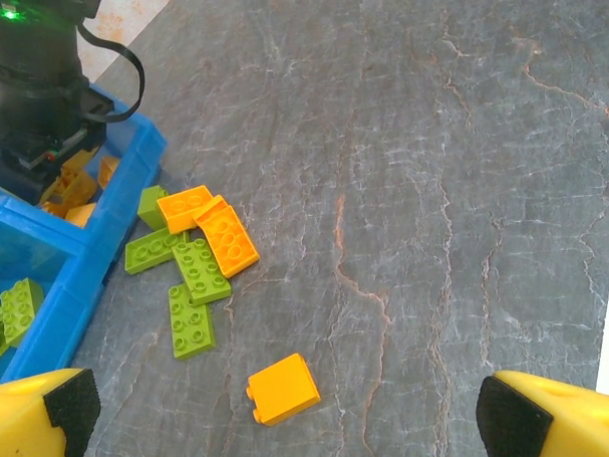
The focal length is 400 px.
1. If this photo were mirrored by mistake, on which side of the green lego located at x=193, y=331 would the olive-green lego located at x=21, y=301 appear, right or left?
right
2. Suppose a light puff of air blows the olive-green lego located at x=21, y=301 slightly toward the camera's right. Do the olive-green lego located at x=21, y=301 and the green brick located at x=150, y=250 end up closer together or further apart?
closer together
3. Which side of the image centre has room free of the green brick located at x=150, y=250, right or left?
right
